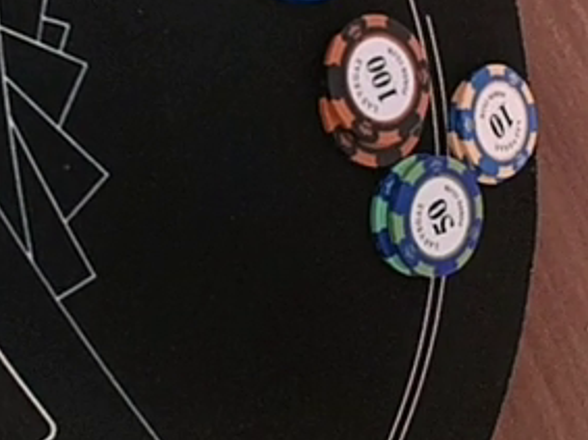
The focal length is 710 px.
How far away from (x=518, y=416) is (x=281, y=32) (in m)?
0.179

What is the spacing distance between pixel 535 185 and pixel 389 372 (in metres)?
0.093

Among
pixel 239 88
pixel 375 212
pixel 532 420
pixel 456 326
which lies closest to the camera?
pixel 239 88

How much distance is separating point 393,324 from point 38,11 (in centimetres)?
14.5

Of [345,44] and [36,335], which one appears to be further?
[345,44]

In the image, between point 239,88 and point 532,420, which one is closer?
point 239,88

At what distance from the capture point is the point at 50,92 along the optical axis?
6.55 inches

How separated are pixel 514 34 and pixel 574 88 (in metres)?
0.046

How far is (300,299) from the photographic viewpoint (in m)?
0.208

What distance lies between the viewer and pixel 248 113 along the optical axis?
0.642ft

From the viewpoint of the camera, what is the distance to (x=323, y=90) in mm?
204

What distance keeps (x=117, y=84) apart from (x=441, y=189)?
0.109m

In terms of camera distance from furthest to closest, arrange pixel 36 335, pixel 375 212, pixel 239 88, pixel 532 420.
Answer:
pixel 532 420
pixel 375 212
pixel 239 88
pixel 36 335

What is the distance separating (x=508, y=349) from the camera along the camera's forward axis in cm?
25.9

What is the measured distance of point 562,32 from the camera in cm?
27.1

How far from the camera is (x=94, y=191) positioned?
17.4 cm

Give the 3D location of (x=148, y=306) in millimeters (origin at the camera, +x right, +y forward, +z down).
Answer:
(-38, 184, 23)

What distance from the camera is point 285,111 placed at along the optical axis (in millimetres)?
202

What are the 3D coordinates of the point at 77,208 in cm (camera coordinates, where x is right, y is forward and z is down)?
(-5.4, 17.2, -0.3)

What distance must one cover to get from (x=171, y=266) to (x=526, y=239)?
0.142 m

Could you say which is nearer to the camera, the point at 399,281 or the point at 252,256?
the point at 252,256

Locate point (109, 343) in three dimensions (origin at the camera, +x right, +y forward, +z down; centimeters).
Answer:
(-4.8, 17.9, 3.3)

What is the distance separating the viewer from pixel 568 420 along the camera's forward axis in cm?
28.9
